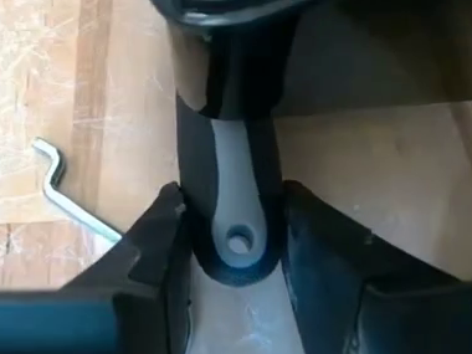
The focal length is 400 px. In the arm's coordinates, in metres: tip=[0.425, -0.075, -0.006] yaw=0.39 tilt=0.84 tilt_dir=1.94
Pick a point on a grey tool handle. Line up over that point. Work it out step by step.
Grey tool handle: pixel (232, 209)
Going straight down, the gripper lands at: (229, 205)
Gap right in the image ≈ -0.002 m
Gap up in the image ≈ -0.007 m
Image right, in the arm's axes = (cos(yaw), sin(yaw)) = (cos(0.39), sin(0.39)) = (0.925, 0.380)
Image up, in the arm's axes = (-sin(yaw), cos(yaw)) = (-0.380, 0.925)
Move = gap right × image right + gap up × image up = -0.002 × (0.925, 0.380) + (-0.007) × (-0.380, 0.925) = (0.001, -0.007) m
Goal = tip + move = (0.425, -0.075) + (0.001, -0.007) = (0.426, -0.082) m
Distance to move = √(0.001² + (-0.007)²) = 0.007 m
Lined up already (within 0.02 m)? 0.007 < 0.02, so yes
